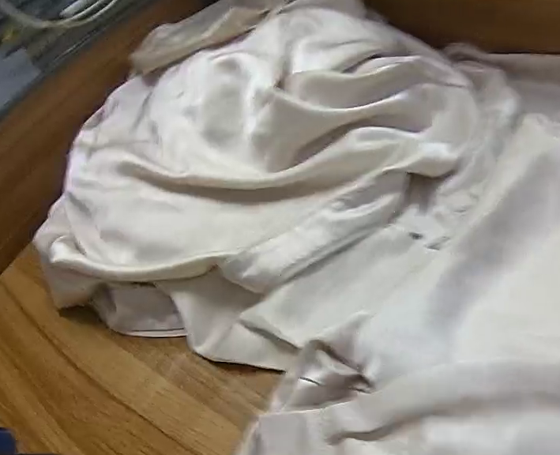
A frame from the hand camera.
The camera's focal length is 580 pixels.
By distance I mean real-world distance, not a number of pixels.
straight-line distance pixel (x=390, y=426) to pixel (x=278, y=272): 13 centimetres
estimated 3D distance, pixel (x=358, y=318) to pixel (x=387, y=9): 37 centimetres
straight-line distance pixel (x=199, y=390) to pixel (x=471, y=305): 18 centimetres
d_depth(pixel (x=387, y=9), pixel (x=471, y=305)): 24 centimetres
viewer distance to pixel (x=358, y=318): 33 centimetres
pixel (x=390, y=426) vs pixel (x=199, y=390) nearer: Pixel (x=390, y=426)
